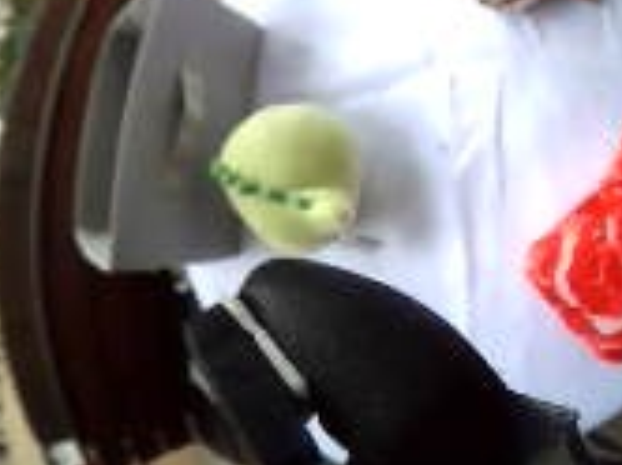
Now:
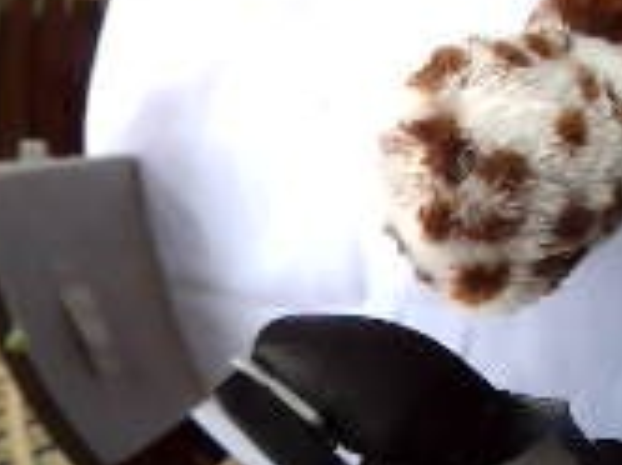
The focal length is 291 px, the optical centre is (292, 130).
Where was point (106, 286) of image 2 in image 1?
[213, 62]
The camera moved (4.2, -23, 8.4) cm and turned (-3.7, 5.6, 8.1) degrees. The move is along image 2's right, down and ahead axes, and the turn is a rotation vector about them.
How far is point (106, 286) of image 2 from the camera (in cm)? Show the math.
In image 1: (213, 62)
Lens distortion: too large to triangulate
Depth by eye ~ 22.1 cm
